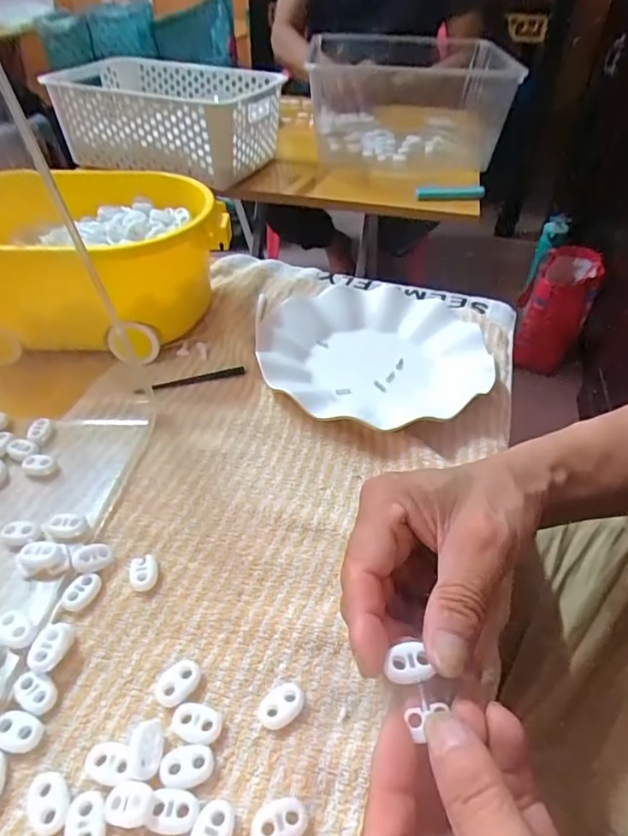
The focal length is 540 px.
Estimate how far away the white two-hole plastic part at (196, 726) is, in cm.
24.3
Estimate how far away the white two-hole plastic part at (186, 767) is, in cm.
22.9
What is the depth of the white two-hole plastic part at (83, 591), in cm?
28.9
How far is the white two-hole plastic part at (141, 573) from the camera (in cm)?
29.8
